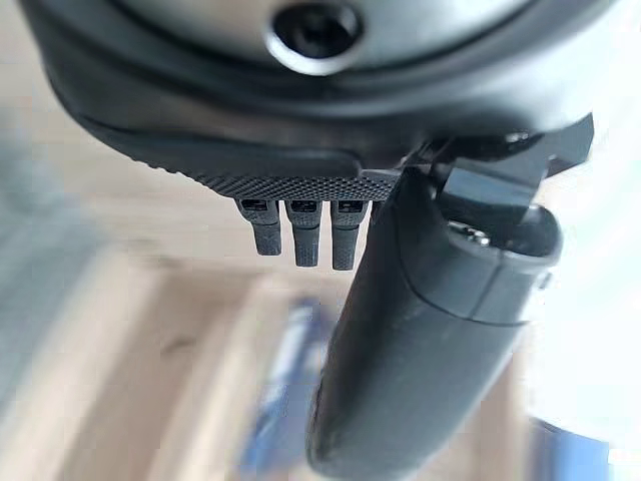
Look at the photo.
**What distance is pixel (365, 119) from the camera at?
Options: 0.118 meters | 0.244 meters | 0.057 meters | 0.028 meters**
0.057 meters

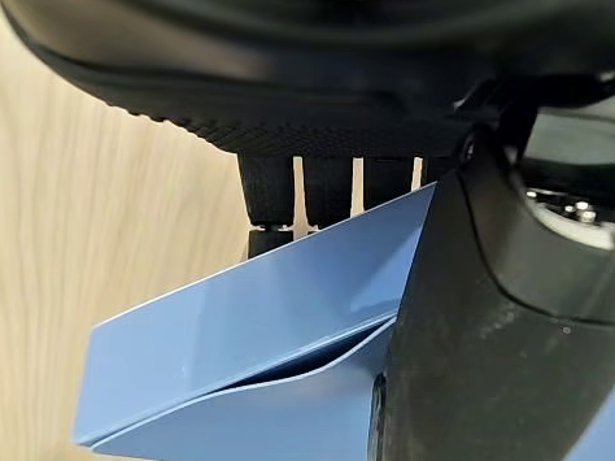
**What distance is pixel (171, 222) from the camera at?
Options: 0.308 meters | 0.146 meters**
0.308 meters

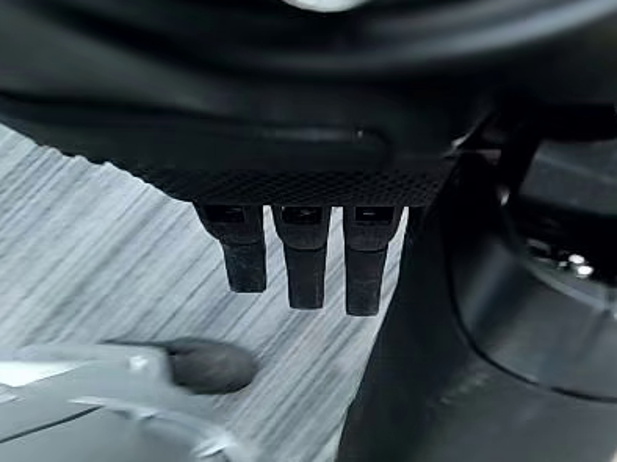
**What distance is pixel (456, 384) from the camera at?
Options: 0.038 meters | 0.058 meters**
0.058 meters

